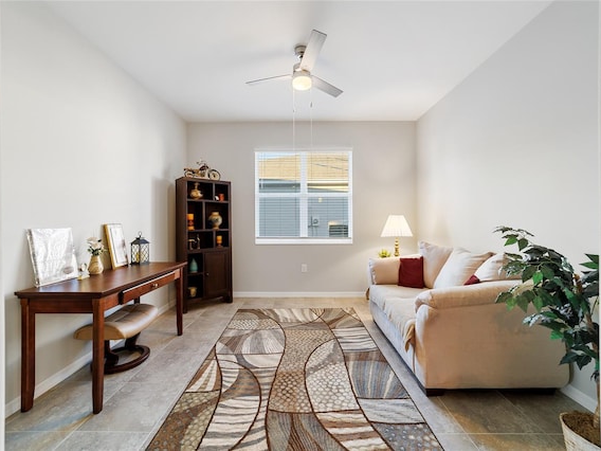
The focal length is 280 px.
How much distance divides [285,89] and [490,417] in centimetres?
343

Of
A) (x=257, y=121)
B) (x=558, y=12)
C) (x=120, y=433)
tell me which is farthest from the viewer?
(x=257, y=121)

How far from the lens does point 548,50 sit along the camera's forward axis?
1976 mm

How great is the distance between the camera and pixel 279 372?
215 cm

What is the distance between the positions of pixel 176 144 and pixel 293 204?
1.92 metres

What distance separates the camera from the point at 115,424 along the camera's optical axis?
5.28ft

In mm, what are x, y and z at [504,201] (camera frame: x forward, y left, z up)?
(2456, -1801, 210)

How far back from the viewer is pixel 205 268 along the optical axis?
3839 mm

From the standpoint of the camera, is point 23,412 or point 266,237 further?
point 266,237

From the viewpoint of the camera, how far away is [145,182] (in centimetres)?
324

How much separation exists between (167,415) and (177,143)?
344cm

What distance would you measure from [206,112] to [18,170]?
101 inches

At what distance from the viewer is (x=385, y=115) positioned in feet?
13.4

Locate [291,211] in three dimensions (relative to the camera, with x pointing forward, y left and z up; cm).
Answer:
(449, 14, 23)

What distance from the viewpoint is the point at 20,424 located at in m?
1.62

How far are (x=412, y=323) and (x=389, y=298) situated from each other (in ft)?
2.19

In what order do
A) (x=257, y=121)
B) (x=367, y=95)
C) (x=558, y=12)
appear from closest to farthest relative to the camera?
(x=558, y=12) → (x=367, y=95) → (x=257, y=121)

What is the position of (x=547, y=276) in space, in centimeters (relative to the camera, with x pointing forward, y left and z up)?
(126, -112, -23)

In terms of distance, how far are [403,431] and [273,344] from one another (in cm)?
138

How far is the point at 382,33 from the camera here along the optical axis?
227 cm

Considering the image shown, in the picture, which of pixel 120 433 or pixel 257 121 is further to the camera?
pixel 257 121

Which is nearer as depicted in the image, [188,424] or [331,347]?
[188,424]

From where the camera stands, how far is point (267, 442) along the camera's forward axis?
4.79 feet
